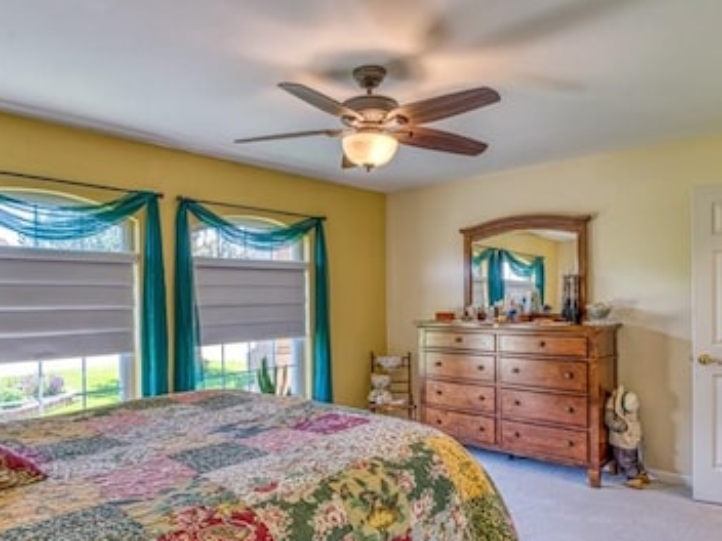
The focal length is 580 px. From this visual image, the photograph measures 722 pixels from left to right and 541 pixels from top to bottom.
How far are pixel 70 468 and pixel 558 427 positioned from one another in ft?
11.3

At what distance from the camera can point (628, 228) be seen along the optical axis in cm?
450

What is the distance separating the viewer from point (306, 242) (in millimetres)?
5246

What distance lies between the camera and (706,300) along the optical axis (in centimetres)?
381

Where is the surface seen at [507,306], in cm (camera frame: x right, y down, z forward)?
(124, 32, 501)

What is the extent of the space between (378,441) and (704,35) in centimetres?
220

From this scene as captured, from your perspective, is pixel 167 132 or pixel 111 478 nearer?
pixel 111 478

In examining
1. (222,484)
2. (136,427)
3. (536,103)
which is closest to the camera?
(222,484)

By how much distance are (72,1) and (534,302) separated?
3.94m

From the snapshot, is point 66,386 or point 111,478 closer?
point 111,478

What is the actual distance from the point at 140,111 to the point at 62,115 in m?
0.49

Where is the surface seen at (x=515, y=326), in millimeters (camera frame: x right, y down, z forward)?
(1178, 447, 4481)

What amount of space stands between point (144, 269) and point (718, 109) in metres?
3.77

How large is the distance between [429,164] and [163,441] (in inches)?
133

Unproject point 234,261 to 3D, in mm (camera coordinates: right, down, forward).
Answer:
(-1019, -62, 4588)

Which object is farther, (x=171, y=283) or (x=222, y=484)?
(x=171, y=283)

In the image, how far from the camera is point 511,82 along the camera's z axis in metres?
3.09

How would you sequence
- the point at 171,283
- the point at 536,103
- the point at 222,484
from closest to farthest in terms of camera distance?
the point at 222,484 → the point at 536,103 → the point at 171,283

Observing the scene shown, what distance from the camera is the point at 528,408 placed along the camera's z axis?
438 centimetres

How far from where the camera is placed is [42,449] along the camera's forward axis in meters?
1.97

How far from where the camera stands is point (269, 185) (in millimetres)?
4903

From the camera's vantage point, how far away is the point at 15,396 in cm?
342

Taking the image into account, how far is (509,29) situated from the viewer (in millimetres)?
2484
